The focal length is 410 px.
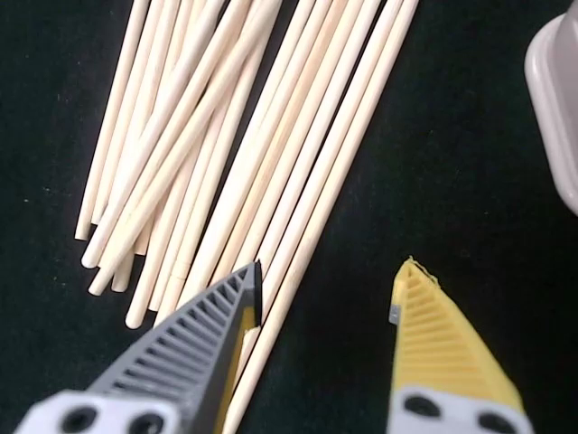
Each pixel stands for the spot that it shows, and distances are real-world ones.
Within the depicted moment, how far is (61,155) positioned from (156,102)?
49 mm

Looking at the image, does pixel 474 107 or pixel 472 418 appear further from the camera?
pixel 474 107

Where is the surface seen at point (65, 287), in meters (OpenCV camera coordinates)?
(-0.087, 0.031, 0.167)

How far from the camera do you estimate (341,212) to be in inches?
5.78

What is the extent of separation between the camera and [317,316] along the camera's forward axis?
14.3cm

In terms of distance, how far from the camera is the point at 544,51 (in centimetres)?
13.6

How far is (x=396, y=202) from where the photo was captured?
0.143 metres

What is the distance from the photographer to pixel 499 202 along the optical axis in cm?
13.6

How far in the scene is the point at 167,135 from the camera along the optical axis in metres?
0.160

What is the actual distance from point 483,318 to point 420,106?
0.074 m

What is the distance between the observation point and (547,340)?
0.417 ft

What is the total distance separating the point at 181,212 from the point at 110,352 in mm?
60

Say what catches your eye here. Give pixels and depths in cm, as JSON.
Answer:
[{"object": "chopsticks", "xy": [254, 136], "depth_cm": 15.8}]

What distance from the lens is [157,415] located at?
68 millimetres

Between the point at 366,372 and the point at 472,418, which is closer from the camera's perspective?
the point at 472,418

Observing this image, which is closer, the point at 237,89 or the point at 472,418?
the point at 472,418

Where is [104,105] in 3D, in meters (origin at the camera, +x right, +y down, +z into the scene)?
(-0.074, -0.045, 0.176)
